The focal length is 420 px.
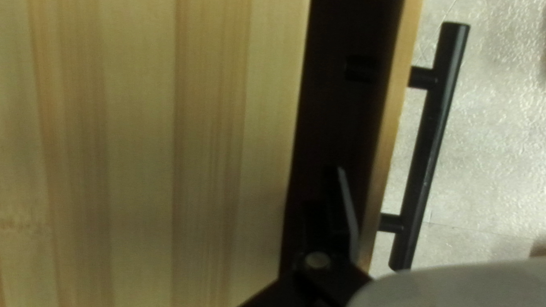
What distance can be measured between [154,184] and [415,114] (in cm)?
19.6

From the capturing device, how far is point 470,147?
0.275 meters

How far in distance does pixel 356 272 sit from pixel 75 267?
108 millimetres

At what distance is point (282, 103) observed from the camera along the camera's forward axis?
0.124 m

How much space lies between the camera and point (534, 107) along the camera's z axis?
261 millimetres

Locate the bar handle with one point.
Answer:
(432, 132)

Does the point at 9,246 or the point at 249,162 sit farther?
the point at 9,246

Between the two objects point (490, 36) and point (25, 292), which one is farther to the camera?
point (490, 36)

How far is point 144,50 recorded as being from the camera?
0.417 ft

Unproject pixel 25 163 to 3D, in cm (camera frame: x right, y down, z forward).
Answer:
(-8.2, 0.3, 14.5)

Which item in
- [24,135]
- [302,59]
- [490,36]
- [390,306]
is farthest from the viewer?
[490,36]

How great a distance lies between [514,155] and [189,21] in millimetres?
243

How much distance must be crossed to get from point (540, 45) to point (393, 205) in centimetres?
14.0

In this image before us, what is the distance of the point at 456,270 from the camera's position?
78mm

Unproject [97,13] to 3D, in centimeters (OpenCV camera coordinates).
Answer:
(-5.0, -4.0, 12.7)

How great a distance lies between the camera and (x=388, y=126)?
0.422 feet

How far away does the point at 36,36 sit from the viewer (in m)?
0.132

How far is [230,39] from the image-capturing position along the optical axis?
12.2 cm
